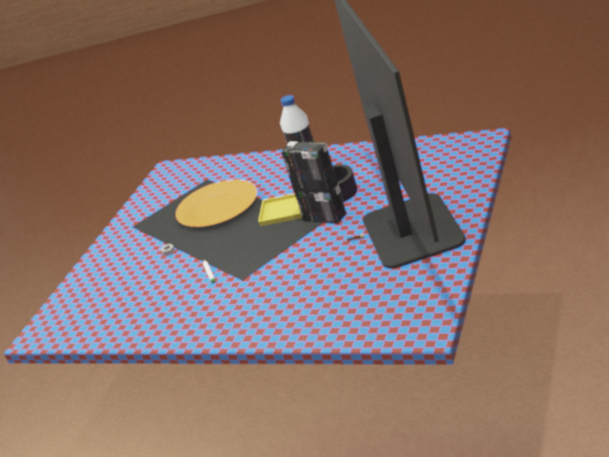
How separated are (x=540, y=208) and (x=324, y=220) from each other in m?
1.18

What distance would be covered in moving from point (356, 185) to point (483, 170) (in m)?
0.28

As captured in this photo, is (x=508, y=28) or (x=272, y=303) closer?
(x=272, y=303)

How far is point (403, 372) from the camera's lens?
2.49 m

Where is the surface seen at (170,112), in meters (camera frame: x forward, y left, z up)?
(4.478, 0.636, 0.550)

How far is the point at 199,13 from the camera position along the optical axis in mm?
5616

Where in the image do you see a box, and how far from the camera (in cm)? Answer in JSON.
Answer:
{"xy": [314, 182], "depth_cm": 195.8}

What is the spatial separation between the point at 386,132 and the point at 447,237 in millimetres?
244

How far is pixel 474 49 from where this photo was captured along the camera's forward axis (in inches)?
162.69

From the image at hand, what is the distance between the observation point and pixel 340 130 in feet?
12.52

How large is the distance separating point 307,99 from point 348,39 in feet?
7.52

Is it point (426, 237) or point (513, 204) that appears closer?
point (426, 237)

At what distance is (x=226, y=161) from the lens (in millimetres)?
2405

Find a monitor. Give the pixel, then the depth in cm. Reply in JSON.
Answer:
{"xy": [395, 158], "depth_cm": 176.7}

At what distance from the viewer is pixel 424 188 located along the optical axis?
5.098ft

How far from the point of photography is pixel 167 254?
81.84 inches

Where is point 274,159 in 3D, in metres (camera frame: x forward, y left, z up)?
(2.340, 0.075, 0.172)

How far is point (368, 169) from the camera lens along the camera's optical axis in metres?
2.16

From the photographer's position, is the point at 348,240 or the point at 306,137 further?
the point at 306,137
